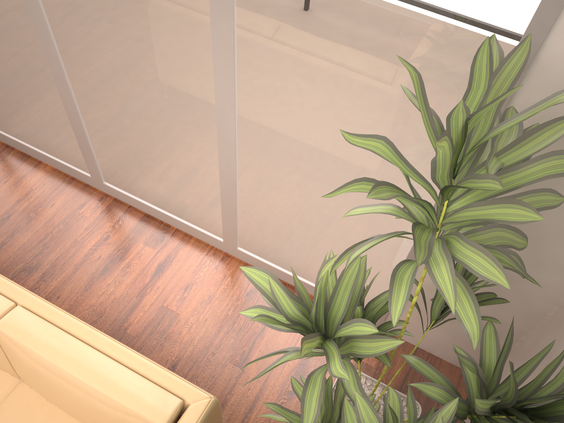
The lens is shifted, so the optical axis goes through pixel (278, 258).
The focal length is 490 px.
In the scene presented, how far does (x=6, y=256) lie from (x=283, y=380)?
1.87 meters

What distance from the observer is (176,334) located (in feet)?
9.15

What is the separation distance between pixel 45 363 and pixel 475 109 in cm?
167

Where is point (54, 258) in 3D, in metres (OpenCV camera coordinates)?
(-1.38, 0.00, 3.01)

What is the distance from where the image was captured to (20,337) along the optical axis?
6.07 ft

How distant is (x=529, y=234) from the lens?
1.84m

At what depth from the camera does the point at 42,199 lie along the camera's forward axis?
3246 mm

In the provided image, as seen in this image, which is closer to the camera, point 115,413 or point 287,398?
point 115,413

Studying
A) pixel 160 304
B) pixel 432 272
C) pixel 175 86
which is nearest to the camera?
pixel 432 272

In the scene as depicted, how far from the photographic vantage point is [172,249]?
10.2 ft

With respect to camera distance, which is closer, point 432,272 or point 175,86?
point 432,272

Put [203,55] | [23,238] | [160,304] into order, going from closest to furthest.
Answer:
[203,55] < [160,304] < [23,238]

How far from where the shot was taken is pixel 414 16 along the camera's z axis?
143 cm

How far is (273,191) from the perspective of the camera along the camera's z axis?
94.1 inches

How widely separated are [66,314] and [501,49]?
1.76 meters

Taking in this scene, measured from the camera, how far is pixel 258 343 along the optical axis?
2792mm

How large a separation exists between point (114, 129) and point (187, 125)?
0.57 meters

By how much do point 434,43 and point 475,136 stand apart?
46 cm

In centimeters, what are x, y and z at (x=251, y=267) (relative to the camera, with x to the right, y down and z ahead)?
(-7, 2, 137)

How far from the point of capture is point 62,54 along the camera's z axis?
2384 mm

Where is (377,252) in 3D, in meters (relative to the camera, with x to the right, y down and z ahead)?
(0.48, -0.03, 2.35)

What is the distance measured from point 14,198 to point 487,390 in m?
3.08

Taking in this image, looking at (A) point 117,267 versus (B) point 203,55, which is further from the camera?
(A) point 117,267
